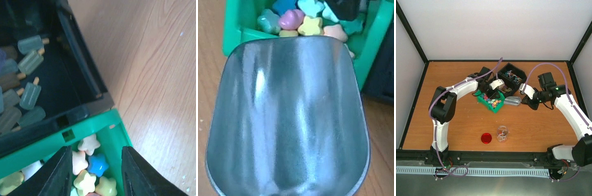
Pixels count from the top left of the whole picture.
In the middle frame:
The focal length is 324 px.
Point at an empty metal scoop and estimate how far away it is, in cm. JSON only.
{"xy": [289, 126], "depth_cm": 12.1}
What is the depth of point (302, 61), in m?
0.137
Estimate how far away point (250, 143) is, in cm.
11.8
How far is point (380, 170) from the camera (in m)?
0.278
